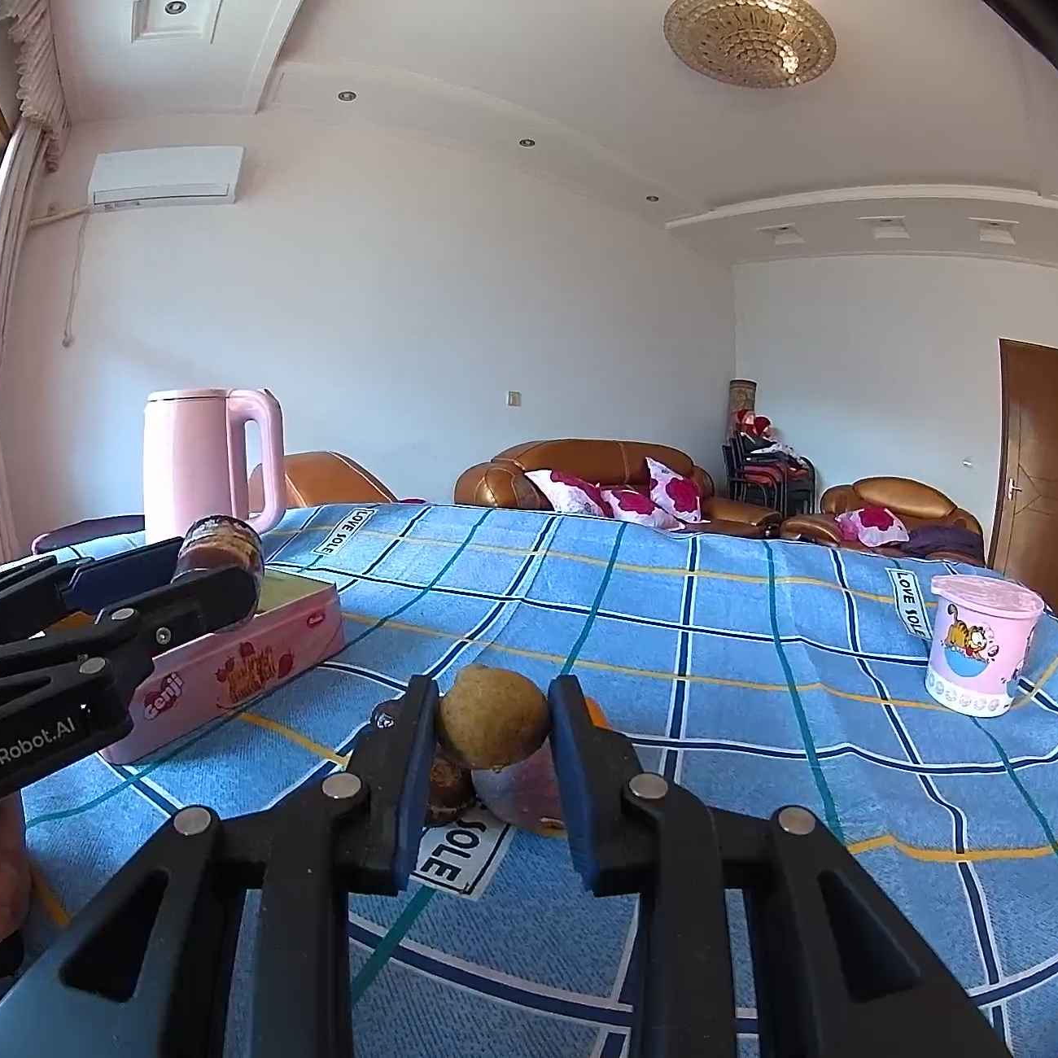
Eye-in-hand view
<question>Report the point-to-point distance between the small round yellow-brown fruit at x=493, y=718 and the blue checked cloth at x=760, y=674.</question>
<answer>about 0.277 m</answer>
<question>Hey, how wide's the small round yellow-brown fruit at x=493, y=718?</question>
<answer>about 0.024 m</answer>
